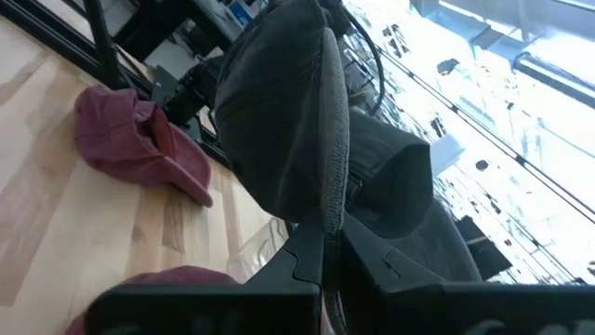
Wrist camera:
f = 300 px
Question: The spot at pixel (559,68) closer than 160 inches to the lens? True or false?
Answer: true

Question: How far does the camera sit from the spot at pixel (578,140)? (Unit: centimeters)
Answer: about 306.4 centimeters

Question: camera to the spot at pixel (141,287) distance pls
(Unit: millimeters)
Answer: about 36 millimeters

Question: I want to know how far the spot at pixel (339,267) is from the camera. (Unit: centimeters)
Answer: about 8.7 centimeters

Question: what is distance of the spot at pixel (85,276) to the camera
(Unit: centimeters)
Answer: about 30.5 centimeters

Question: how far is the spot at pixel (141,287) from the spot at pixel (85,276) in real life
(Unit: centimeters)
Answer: about 34.8 centimeters

